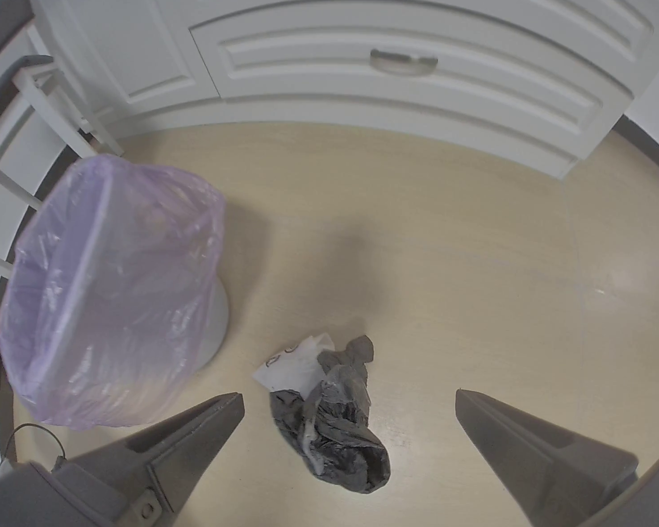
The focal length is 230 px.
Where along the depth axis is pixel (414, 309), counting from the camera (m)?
Estimated at 0.305 meters.
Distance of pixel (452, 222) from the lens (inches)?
It's roughly 13.8 inches from the lens.
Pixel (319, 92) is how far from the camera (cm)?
Estimated at 40.2 centimeters.
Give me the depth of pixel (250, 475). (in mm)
Roughly 235 millimeters from the viewpoint.
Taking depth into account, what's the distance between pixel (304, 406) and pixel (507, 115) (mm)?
~521 millimeters
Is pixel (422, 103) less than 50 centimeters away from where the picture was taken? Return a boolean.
true
